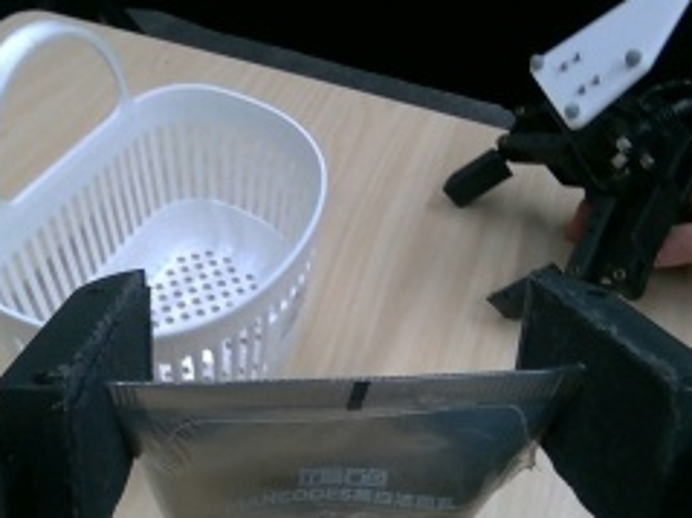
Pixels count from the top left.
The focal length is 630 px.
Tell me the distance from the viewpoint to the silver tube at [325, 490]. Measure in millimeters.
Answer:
77
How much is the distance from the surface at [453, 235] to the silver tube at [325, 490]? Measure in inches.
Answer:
13.5
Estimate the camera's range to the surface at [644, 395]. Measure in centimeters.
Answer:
7.4
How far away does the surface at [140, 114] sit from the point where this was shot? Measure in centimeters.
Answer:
29.9
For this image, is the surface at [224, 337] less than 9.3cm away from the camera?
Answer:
No.
